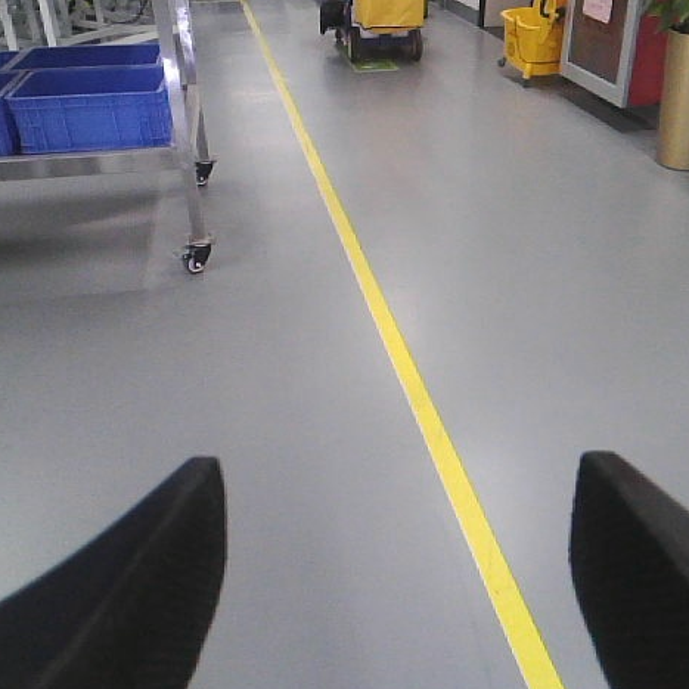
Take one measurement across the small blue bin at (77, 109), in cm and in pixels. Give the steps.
Physical size: about 41.9 cm
Opposite edges: (13, 113), (169, 105)
Apparent size = sqrt((169 - 13)^2 + (113 - 105)^2) = 156 px
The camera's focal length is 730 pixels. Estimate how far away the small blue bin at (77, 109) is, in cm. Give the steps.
Distance = focal length * physical size / apparent size = 730 * 41.9 / 156 = 196.1 cm
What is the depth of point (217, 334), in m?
2.003
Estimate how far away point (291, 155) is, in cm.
323.3
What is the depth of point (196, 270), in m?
2.277
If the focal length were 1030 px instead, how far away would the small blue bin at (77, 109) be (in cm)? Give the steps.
Distance = focal length * physical size / apparent size = 1030 * 41.9 / 156 = 276.6 cm
